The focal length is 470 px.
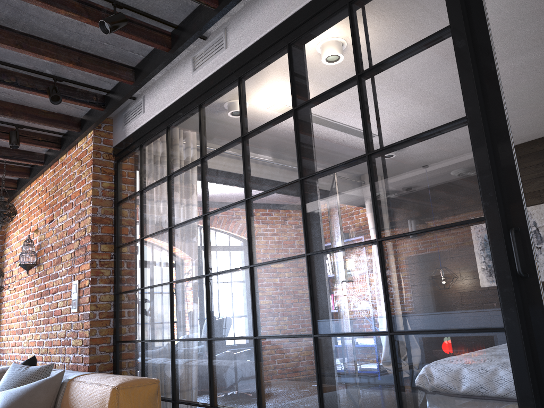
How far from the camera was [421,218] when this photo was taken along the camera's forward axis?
182cm

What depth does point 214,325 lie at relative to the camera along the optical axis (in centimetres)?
276

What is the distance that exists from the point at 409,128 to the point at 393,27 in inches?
18.2

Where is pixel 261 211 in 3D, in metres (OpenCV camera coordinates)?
(-0.06, 0.03, 2.54)

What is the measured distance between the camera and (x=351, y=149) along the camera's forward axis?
2119 millimetres

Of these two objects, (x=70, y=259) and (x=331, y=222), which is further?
(x=70, y=259)

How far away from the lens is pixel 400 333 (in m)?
1.82

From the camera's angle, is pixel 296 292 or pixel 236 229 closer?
pixel 296 292

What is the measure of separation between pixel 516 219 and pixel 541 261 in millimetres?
4388

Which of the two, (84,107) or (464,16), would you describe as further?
(84,107)

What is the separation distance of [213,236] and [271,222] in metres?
0.53

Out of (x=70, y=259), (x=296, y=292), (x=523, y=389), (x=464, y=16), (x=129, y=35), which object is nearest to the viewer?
(x=523, y=389)

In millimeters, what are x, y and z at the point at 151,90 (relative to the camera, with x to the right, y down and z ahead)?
(-932, -898, 3633)

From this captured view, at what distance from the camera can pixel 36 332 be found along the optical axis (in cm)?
462

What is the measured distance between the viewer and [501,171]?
1.65m

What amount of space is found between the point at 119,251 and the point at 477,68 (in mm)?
3037

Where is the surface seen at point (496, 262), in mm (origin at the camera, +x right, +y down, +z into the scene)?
(752, 187, 1579)

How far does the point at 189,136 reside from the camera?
3192 mm

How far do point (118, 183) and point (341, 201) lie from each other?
2.47 m

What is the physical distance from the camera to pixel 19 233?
215 inches

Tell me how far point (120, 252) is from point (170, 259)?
2.71ft

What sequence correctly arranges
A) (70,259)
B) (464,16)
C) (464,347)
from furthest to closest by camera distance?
(70,259) → (464,16) → (464,347)

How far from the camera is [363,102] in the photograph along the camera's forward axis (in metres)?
2.09
